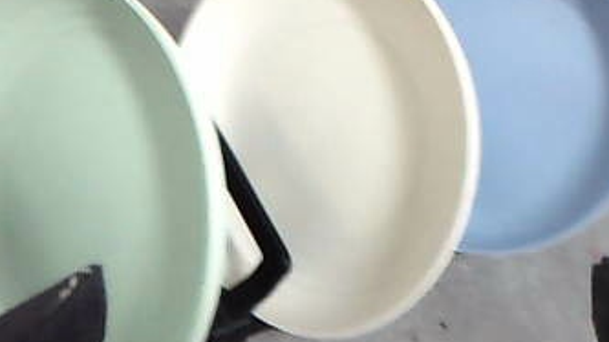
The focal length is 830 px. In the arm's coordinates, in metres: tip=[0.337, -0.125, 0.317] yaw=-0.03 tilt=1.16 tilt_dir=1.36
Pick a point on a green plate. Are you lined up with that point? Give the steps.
Green plate: at (52, 194)
Going straight down, the gripper lands: below the image
Offset right in the image ≈ -0.054 m
Offset up in the image ≈ 0.158 m
Image right, in the arm's axes = (cos(yaw), sin(yaw)) = (cos(-0.03), sin(-0.03)) = (1.000, -0.030)
Image up, in the arm's axes = (-sin(yaw), cos(yaw)) = (0.030, 1.000)
Move = offset right × image right + offset up × image up = -0.054 × (1.000, -0.030) + 0.158 × (0.030, 1.000) = (-0.049, 0.160) m
New position = tip + move = (0.337, -0.125) + (-0.049, 0.160) = (0.288, 0.035) m
Distance to move = √((-0.049)² + 0.160²) = 0.167 m
Lined up (within 0.02 m)? 0.167 ≥ 0.02, so no
